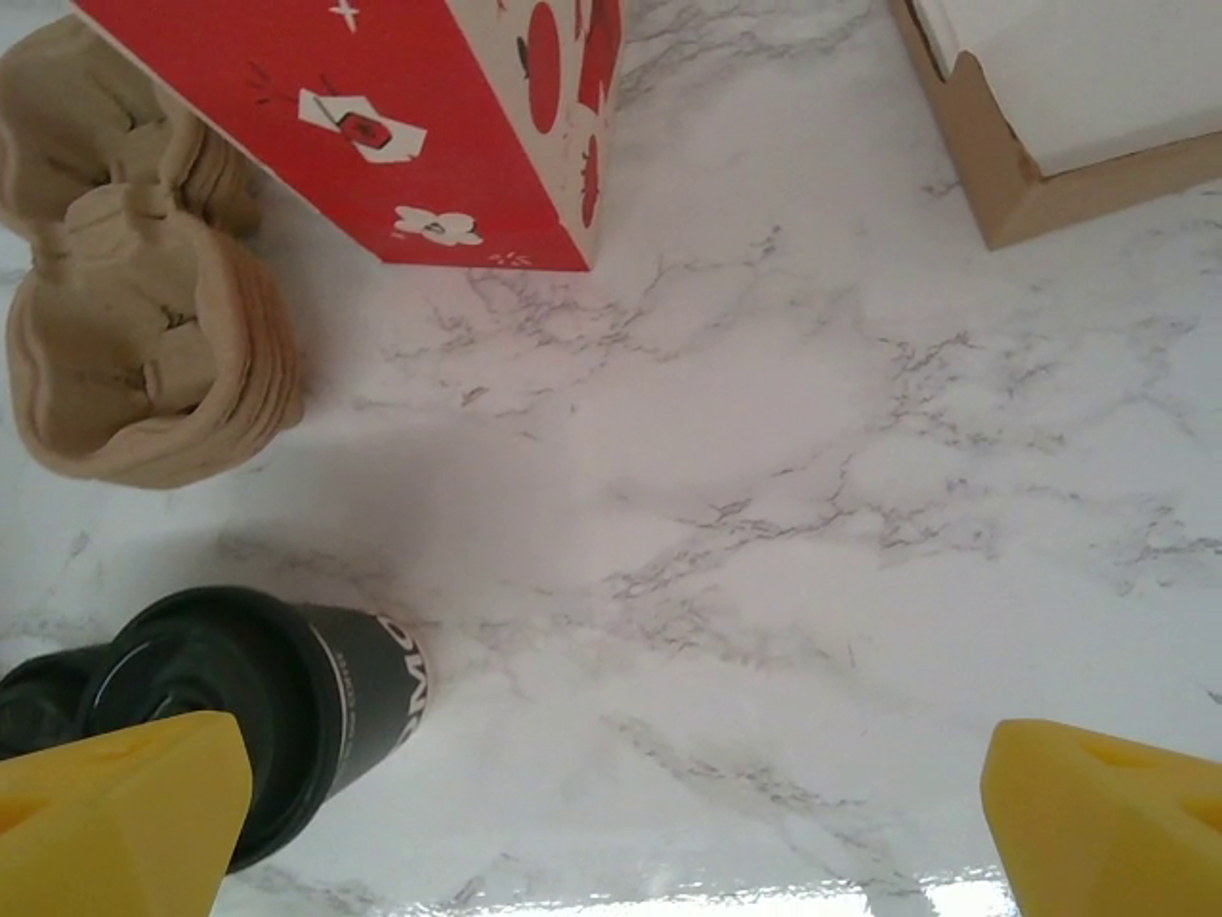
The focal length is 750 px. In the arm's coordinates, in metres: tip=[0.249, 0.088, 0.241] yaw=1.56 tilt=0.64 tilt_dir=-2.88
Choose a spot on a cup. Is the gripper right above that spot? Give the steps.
Cup: pixel (319, 682)
Going straight down, the gripper lands at: (725, 650)
Offset right in the picture: about -0.119 m
Offset up in the picture: about -0.006 m
Picture right, in the arm's axes = (cos(yaw), sin(yaw)) = (cos(1.56), sin(1.56)) = (0.011, 1.000)
Picture up, in the arm's axes = (-sin(yaw), cos(yaw)) = (-1.000, 0.011)
Move = offset right * picture right + offset up * picture up = -0.119 * (0.011, 1.000) + (-0.006) * (-1.000, 0.011) = (0.005, -0.119) m
New position = tip + move = (0.249, 0.088) + (0.005, -0.119) = (0.254, -0.031) m
Length of the move = sqrt(0.005^2 + (-0.119)^2) = 0.119 m
Lined up (within 0.02 m)? 0.119 >= 0.02, so no
